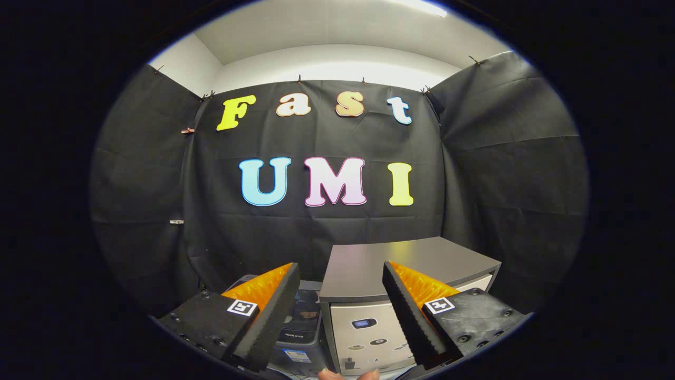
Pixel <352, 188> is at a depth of 982 millimetres.
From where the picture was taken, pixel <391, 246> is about 492 millimetres away.
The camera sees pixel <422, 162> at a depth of 1009 millimetres.
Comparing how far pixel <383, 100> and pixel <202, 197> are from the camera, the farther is pixel <383, 100>.
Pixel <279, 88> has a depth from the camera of 956 millimetres.
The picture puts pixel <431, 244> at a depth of 462 millimetres.
